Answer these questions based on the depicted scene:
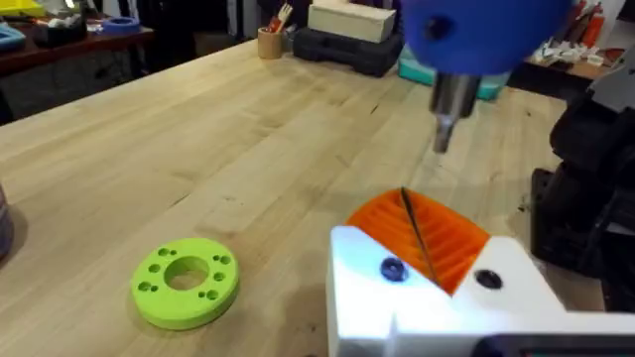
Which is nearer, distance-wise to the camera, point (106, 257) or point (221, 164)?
point (106, 257)

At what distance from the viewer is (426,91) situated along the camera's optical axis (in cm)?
78.6

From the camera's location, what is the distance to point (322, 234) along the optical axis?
399 mm

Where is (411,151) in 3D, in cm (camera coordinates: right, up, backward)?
(15.2, 4.9, -56.9)

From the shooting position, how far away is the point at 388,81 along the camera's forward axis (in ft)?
2.658

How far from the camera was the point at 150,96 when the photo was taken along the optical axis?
24.99 inches

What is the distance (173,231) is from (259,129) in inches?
9.75

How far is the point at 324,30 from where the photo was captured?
88.4cm

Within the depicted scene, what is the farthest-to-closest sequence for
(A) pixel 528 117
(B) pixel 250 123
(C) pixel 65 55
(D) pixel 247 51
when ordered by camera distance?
(C) pixel 65 55
(D) pixel 247 51
(A) pixel 528 117
(B) pixel 250 123

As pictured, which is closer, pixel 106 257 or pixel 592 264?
pixel 106 257

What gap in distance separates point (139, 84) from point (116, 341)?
0.526m

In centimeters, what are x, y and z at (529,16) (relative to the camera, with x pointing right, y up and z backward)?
(4.4, 3.4, -7.3)

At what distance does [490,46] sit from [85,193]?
0.454 m

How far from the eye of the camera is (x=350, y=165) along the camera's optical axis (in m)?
0.517

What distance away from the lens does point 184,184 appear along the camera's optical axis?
44.5 centimetres

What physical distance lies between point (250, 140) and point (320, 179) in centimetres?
13.8

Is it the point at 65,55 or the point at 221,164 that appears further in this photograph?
the point at 65,55

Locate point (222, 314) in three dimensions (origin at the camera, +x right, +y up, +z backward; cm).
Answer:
(-7.8, -11.3, -30.8)

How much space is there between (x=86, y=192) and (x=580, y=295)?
0.543 metres

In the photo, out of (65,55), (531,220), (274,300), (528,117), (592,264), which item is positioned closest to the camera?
(274,300)

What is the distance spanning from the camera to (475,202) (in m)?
0.473

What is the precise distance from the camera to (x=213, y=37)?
8.563 ft

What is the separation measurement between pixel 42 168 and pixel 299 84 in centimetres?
46.7
